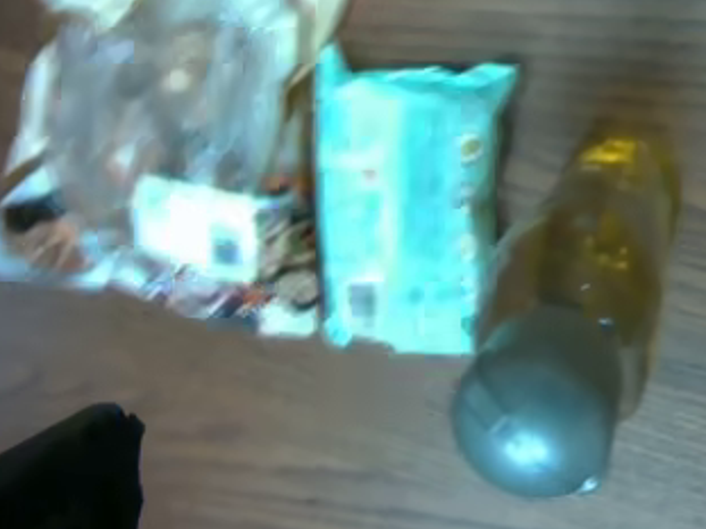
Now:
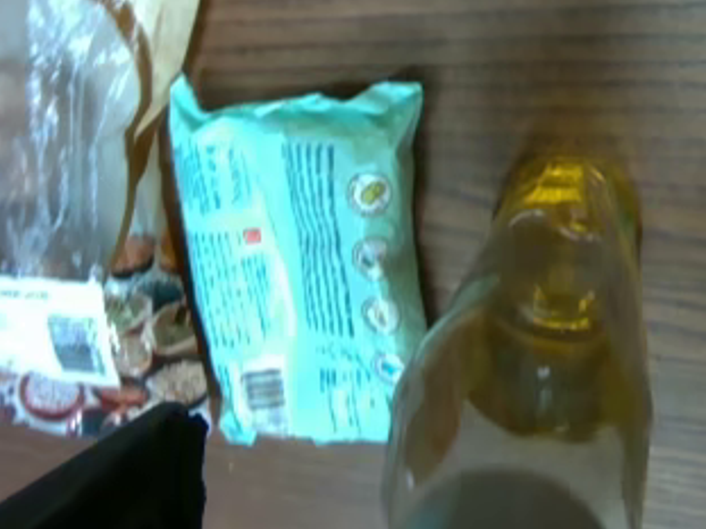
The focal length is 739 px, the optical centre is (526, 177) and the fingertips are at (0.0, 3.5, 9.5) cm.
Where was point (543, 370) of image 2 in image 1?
[586, 270]
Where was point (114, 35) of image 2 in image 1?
[283, 8]
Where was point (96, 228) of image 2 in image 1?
[253, 155]
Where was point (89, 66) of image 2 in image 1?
[262, 31]
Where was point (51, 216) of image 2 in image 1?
[222, 142]
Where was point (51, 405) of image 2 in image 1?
[198, 292]
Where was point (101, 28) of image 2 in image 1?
[274, 2]
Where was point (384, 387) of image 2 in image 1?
[459, 304]
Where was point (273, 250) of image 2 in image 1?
[385, 188]
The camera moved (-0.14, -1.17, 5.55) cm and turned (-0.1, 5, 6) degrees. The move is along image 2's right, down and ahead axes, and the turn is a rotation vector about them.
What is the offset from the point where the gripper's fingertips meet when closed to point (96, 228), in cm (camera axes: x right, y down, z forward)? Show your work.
In image 1: (253, 155)
Lens distortion: small
Without the rotation = (253, 155) rotated by (0.1, -5, -6) degrees = (176, 186)
Shift in x = 176 - 96 = 80 px
Pixels from centre = 176 - 526 = -350 px
Depth = (focal length · move right - pixels from centre · move ahead) / shift = (739 · (-0.14) - (-350) · 5.55) / 80 = (-103.46 - (-1942.5)) / 80 = 1839.04 / 80 = 23.0 cm
Right of the camera = (x - centre x) · depth / focal length = (96 - 526) · 23.0 / 739 = -13.4 cm
Down from the camera = (y - centre y) · depth / focal length = (228 - 177) · 23.0 / 739 = 1.6 cm
Offset = (right, down, depth) - fingertips = (-13.4, 1.6, 23.0) - (0.0, 3.5, 9.5) = (-13.4, -1.9, 13.5) cm
Between the fingers? no
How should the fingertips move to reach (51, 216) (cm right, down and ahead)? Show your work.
In image 1: (222, 142)
Lens distortion: small
Without the rotation = (222, 142) rotated by (0.1, -5, -6) degrees = (141, 176)
Shift in x = 141 - 51 = 90 px
Pixels from centre = 141 - 526 = -385 px
Depth = (focal length · move right - pixels from centre · move ahead) / shift = (739 · (-0.14) - (-385) · 5.55) / 90 = (-103.46 - (-2136.75)) / 90 = 2033.29 / 90 = 22.6 cm
Right of the camera ≈ -14.7 cm
Down from the camera ≈ 1.2 cm
Offset = (right, down, depth) - fingertips = (-14.7, 1.2, 22.6) - (0.0, 3.5, 9.5) = (-14.7, -2.3, 13.1) cm
Between the fingers? no
